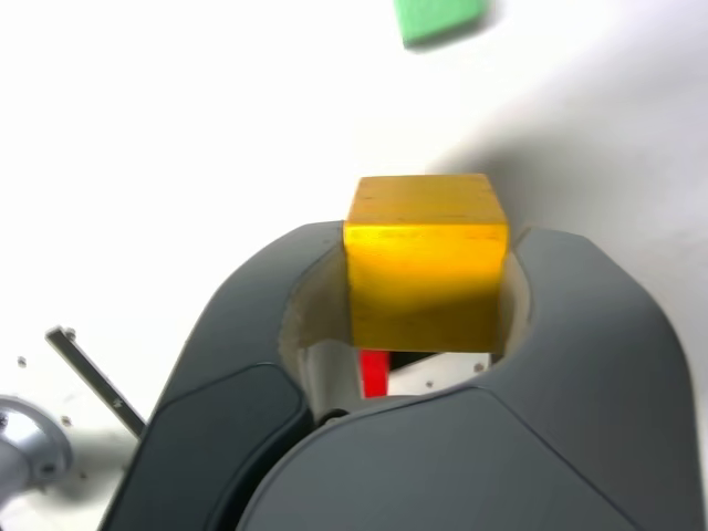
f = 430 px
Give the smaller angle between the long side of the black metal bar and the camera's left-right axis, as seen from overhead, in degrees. about 60°
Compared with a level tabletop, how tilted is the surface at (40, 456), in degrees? about 36°
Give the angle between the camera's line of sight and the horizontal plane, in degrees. about 65°
